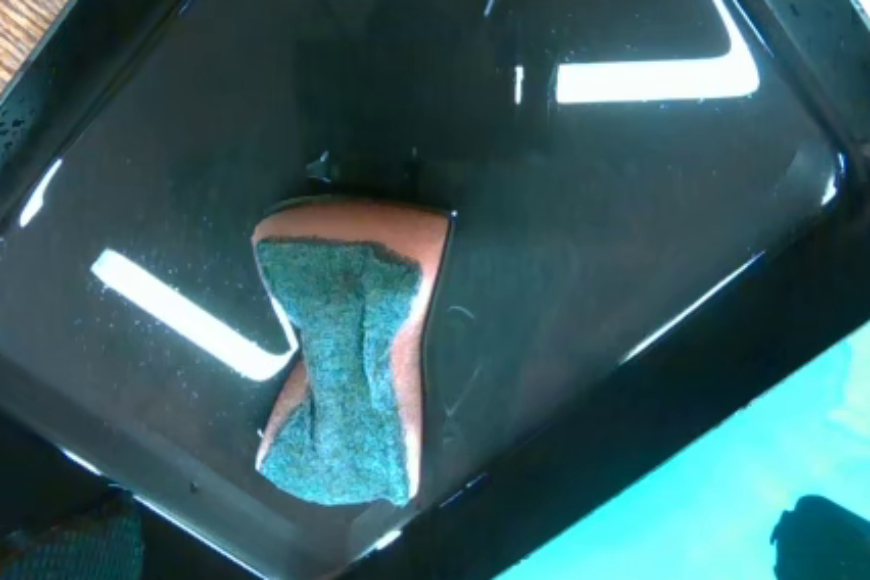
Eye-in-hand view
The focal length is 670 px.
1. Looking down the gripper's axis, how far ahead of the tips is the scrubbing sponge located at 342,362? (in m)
0.087 m more.
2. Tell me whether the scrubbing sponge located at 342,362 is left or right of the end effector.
Looks like left.
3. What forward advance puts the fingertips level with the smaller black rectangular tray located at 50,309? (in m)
That'd be 0.113 m.
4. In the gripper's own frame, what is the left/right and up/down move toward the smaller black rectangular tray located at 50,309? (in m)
It's 0.130 m to the left and 0.025 m down.
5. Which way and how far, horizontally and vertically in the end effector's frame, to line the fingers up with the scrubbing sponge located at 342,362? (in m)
In the gripper frame, pointing the fingers straight at the scrubbing sponge located at 342,362 calls for a shift of 0.033 m to the left and 0.028 m down.
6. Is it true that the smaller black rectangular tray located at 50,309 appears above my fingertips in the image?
Yes.
